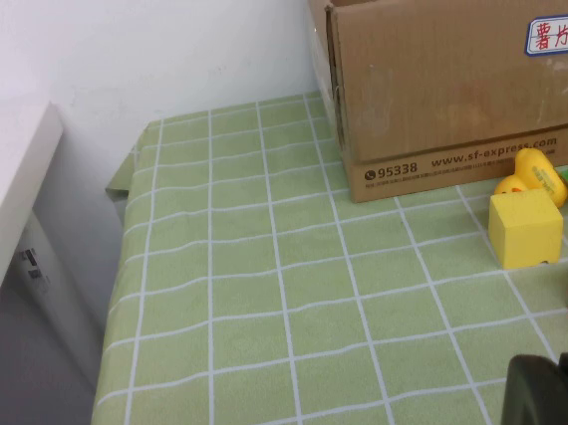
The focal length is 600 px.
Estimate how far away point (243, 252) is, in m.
0.453
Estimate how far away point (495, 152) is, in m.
0.463
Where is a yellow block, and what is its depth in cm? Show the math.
Pixel: (525, 219)
Endpoints: (488, 233), (562, 223)
Size in the image = √((562 − 488)² + (233 − 223)²) = 75 px
True size ≈ 5.1 cm
Depth = focal length × true size ÷ size in the image = 600 × 5.1 ÷ 75 = 40.8 cm
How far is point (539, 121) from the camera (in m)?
0.447
